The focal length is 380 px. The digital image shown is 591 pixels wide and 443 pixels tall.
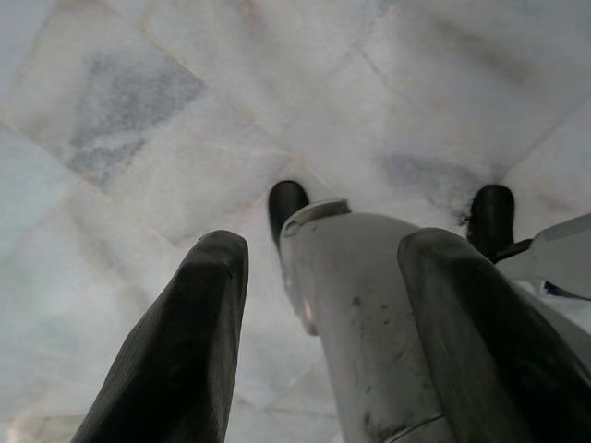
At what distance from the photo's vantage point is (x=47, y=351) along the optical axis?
2.187 feet

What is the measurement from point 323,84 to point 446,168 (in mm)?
243

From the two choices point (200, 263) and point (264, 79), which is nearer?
point (200, 263)

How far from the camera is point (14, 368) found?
674mm

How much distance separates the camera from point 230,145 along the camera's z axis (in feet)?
2.00

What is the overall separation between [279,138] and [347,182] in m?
0.13

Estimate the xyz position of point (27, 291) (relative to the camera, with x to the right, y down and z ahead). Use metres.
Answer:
(-0.472, 0.119, 0.648)

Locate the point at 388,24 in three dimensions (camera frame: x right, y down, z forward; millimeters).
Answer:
(140, -309, 581)

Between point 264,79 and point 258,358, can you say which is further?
point 258,358

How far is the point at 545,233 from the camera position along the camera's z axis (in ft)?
1.30

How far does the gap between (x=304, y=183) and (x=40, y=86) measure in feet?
1.48

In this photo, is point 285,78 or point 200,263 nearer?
point 200,263

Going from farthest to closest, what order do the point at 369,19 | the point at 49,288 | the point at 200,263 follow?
the point at 49,288, the point at 369,19, the point at 200,263

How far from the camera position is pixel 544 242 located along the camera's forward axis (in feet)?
1.29

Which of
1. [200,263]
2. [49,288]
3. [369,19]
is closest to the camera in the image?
[200,263]

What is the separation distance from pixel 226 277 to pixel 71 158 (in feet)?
2.16

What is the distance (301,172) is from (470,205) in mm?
288

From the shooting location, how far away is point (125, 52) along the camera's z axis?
586mm

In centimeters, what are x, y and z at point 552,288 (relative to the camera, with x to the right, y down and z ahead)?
(27.5, 7.1, 40.4)

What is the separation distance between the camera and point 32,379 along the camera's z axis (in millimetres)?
677

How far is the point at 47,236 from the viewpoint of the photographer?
24.90 inches

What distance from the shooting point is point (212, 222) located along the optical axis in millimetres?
627

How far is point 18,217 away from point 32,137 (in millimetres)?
136
